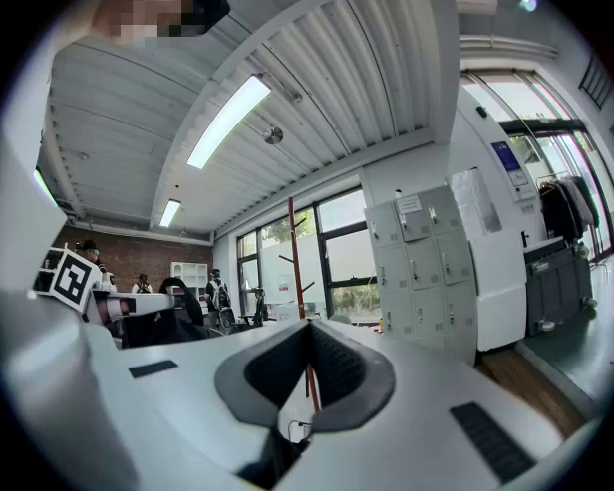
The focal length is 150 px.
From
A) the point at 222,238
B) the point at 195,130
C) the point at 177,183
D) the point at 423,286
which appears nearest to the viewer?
the point at 423,286

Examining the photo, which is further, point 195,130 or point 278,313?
point 278,313

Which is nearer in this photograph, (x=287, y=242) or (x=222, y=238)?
(x=287, y=242)

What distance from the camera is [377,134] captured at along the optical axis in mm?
1719

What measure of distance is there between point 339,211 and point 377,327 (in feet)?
6.257

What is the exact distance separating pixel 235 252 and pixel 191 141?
297.1 cm

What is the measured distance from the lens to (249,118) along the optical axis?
1328mm

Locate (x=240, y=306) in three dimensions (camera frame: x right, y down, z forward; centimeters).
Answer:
(-179.1, 164.0, 372.2)

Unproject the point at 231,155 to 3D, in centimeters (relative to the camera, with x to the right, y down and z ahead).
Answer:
(-107.8, -127.0, 182.3)

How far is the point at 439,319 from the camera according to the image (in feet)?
3.262

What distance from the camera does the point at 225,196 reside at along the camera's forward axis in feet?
8.920

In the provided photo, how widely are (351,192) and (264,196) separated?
1.727 m

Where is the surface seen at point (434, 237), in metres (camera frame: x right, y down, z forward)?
(1.149, -0.070, 1.107)

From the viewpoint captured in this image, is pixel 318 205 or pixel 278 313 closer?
pixel 278 313

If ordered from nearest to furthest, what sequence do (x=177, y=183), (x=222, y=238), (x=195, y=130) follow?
(x=195, y=130)
(x=177, y=183)
(x=222, y=238)

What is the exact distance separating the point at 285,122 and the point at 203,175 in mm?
1582

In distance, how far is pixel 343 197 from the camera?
254.9cm

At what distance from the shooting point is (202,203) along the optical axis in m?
2.786

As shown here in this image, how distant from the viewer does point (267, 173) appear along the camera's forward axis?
2317 millimetres

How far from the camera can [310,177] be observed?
2.445 m

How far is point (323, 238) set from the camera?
2.608 metres

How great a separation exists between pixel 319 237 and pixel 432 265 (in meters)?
1.800

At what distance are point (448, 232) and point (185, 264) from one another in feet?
17.167
